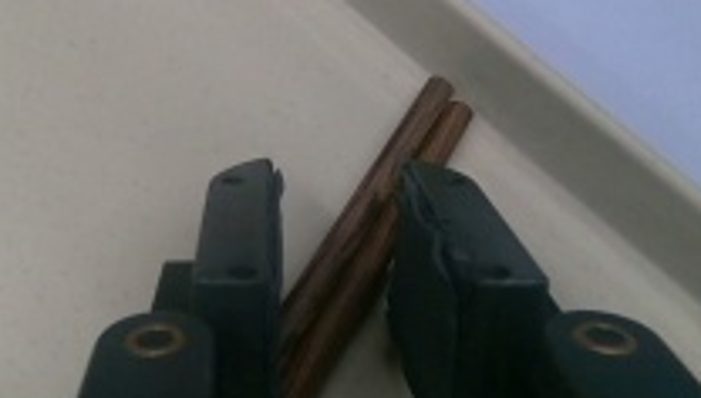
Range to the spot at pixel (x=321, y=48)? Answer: The distance between the lens and the spot at pixel (x=321, y=48) is 127 mm.
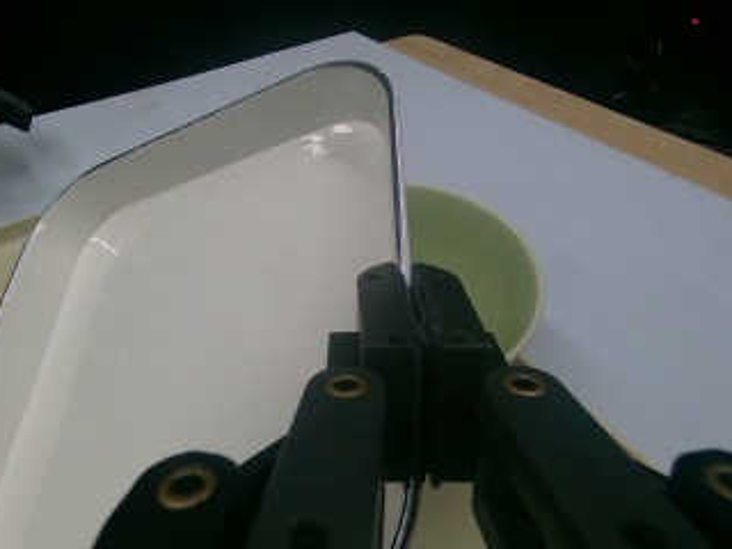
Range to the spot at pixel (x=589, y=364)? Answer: The distance between the lens and the spot at pixel (x=589, y=364) is 247 mm.
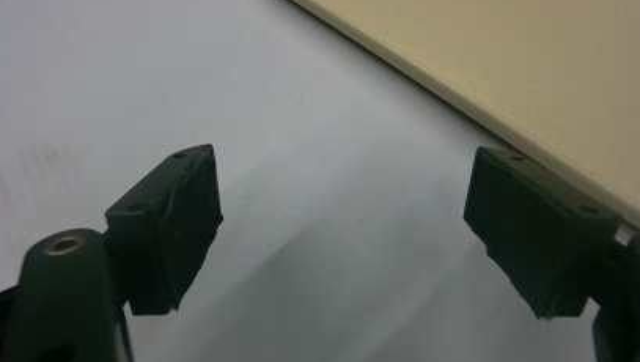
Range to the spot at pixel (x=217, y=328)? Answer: The distance between the lens and the spot at pixel (x=217, y=328) is 111 mm.
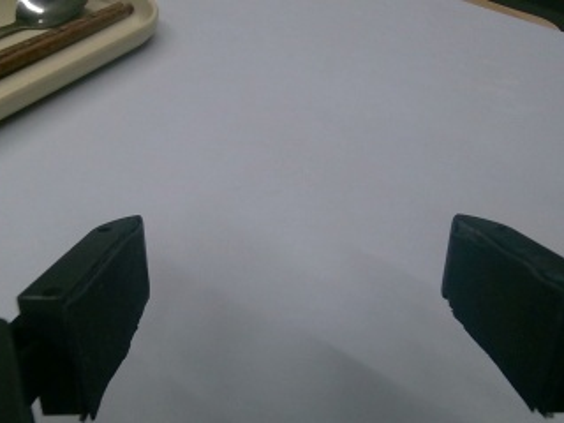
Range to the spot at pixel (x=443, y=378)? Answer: The distance between the lens and the spot at pixel (x=443, y=378) is 125 mm.
